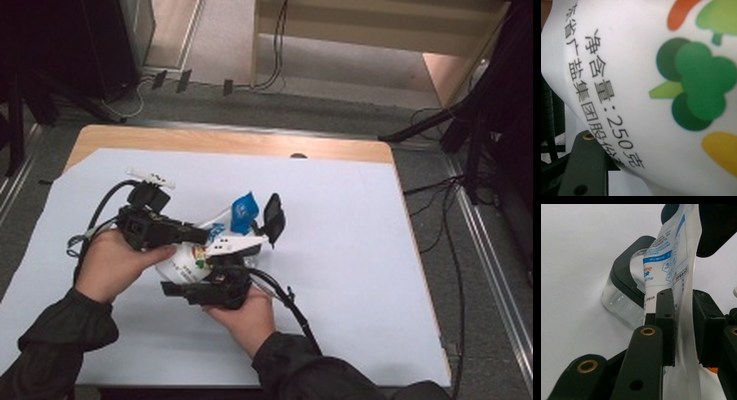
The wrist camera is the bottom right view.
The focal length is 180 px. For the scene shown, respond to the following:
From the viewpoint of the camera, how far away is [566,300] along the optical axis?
22.5 centimetres

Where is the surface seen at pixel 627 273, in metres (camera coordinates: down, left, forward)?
(-0.027, 0.010, 0.170)

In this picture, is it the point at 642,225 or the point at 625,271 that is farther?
the point at 642,225

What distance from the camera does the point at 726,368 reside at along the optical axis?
68 mm

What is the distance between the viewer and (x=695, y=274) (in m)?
0.315

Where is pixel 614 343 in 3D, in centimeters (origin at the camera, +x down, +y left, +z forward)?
(5.1, 2.8, 22.3)

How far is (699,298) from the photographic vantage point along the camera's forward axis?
3.68 inches

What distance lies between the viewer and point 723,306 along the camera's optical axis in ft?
1.008

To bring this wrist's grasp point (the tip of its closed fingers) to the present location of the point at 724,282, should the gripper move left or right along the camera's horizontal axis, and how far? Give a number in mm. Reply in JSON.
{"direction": "right", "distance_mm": 144}

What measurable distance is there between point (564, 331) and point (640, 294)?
0.339 ft

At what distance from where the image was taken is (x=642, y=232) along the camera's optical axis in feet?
1.015

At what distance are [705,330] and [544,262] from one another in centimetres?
22.3

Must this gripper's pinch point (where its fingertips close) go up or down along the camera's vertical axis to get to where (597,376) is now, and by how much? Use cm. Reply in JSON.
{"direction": "down", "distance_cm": 2.1}

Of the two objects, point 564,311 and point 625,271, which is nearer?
point 625,271

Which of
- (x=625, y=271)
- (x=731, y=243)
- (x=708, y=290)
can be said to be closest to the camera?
(x=625, y=271)

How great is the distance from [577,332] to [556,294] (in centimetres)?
5.2

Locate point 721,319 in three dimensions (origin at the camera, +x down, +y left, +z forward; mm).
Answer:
(8, -36, 73)

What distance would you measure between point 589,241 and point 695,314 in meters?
0.225

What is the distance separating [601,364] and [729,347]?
0.047m

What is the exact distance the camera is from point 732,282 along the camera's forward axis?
0.341m

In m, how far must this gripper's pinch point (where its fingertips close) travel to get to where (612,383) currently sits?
0.062

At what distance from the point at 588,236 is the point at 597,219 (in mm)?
39

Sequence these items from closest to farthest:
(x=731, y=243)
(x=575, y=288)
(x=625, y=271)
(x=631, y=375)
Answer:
(x=631, y=375), (x=625, y=271), (x=575, y=288), (x=731, y=243)

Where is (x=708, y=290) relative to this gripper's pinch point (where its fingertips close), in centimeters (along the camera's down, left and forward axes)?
(-2.4, -10.2, 20.2)

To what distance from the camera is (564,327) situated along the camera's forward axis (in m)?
0.212

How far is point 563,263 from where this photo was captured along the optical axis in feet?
0.794

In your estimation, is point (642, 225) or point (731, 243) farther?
point (731, 243)
